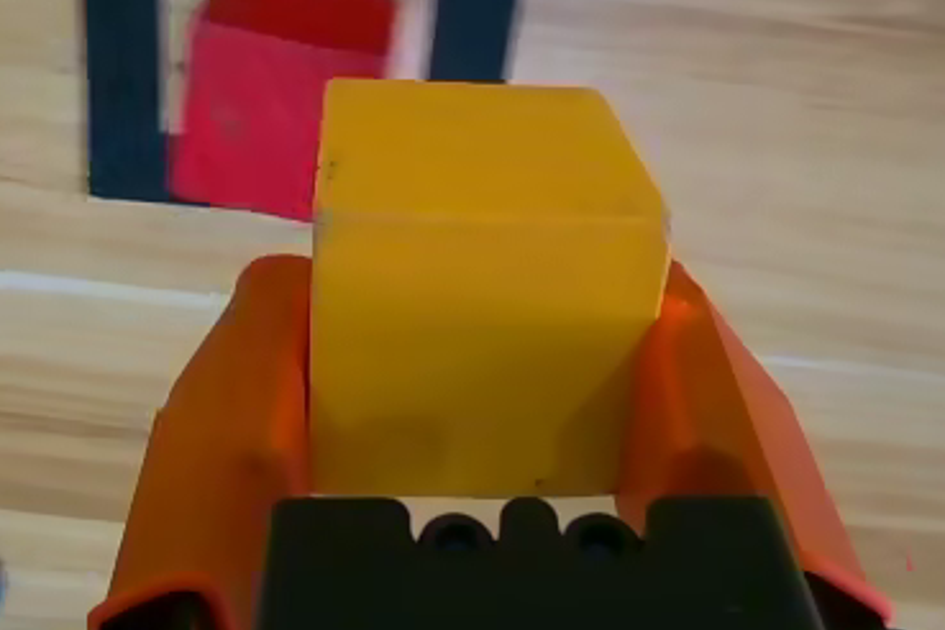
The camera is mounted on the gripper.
Estimate the width of the yellow cube at pixel (x=492, y=252): is it below 70 millimeters? Return a boolean. Answer: true
which way does the yellow cube at pixel (x=492, y=252) need to move to get to the red cube at pixel (x=275, y=34)? left or right? Answer: left
When the red cube at pixel (x=275, y=34) is moved over to the yellow cube at pixel (x=492, y=252), does it end up farther from the camera or closer to it? Answer: closer
Relative to the photo, should the yellow cube at pixel (x=492, y=252) be pushed down or up so it arrives at the red cube at pixel (x=275, y=34)? Answer: up
